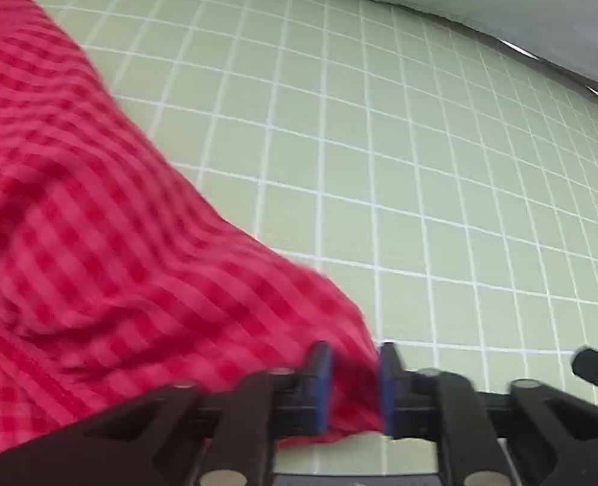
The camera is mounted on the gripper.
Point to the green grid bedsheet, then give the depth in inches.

415,172, 12.4 inches

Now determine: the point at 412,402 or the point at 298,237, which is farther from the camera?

The point at 298,237.

